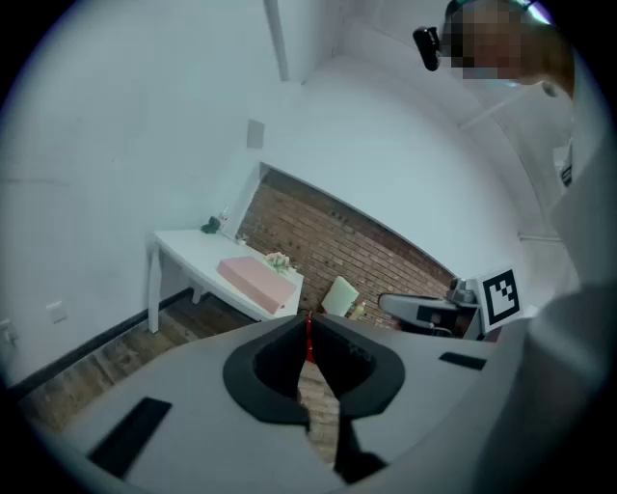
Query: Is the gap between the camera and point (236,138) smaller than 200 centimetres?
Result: Yes.
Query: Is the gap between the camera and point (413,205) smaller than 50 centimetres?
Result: No.
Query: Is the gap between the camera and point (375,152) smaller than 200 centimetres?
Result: Yes.
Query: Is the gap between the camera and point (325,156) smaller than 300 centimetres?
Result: Yes.
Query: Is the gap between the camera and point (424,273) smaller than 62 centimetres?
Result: No.
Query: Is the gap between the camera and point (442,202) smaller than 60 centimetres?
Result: No.
